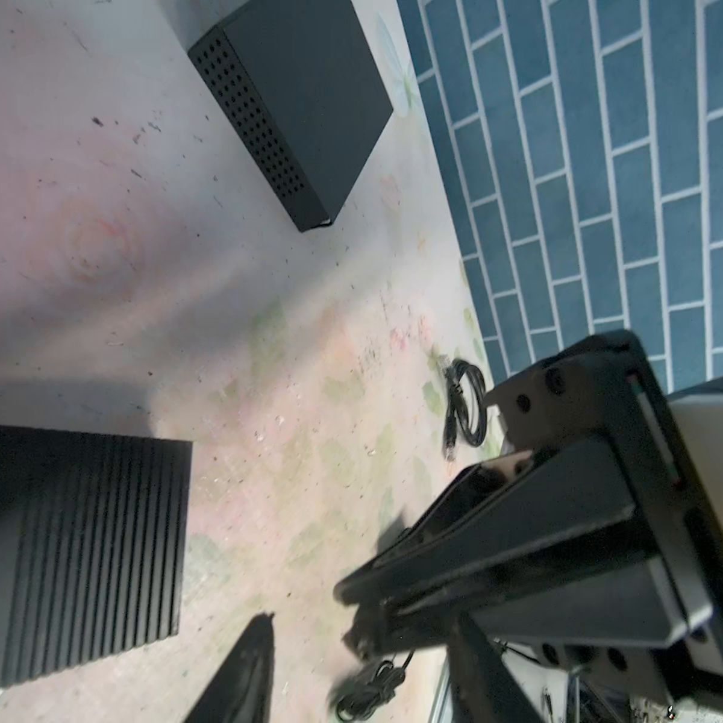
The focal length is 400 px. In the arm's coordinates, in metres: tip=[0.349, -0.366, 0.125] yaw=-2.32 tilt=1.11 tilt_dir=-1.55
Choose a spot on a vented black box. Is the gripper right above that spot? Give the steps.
Vented black box: at (286, 66)
Where the gripper would land: (155, 584)
Gap right in the picture: about 0.049 m
Gap up in the picture: about 0.247 m
Picture right, in the arm's axes = (cos(yaw), sin(yaw)) = (cos(-2.32), sin(-2.32)) = (-0.681, -0.732)
Picture up, in the arm's axes = (-sin(yaw), cos(yaw)) = (0.732, -0.681)
Move = gap right * picture right + gap up * picture up = 0.049 * (-0.681, -0.732) + 0.247 * (0.732, -0.681) = (0.147, -0.204) m
Target = tip + move = (0.349, -0.366) + (0.147, -0.204) = (0.496, -0.570) m
Distance to move = sqrt(0.147^2 + (-0.204)^2) = 0.251 m
Lined up (within 0.02 m)? 0.251 >= 0.02, so no
